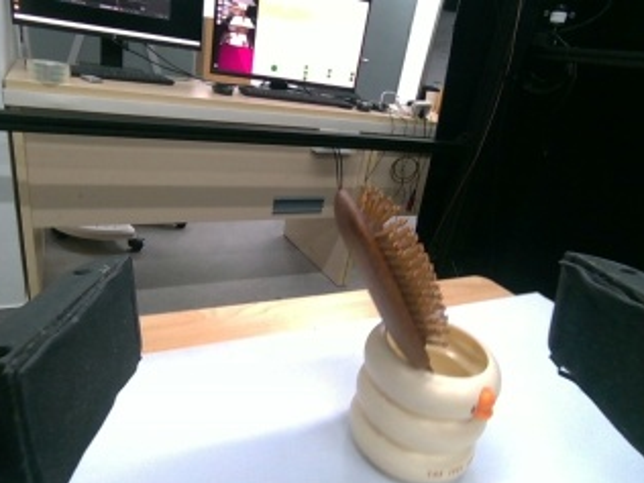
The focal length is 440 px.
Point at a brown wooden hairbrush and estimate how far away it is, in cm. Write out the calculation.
Location: (380, 239)
Edges: (361, 195), (430, 343)
Span in pixels = √((430 - 361)² + (343 - 195)²) = 163 px
Actual span ≈ 10.5 cm
Distance from the camera = focal length × actual span / span in pixels = 440 × 10.5 / 163 = 28.3 cm
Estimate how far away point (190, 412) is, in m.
0.368
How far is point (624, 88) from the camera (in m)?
1.211
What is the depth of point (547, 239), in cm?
147.0
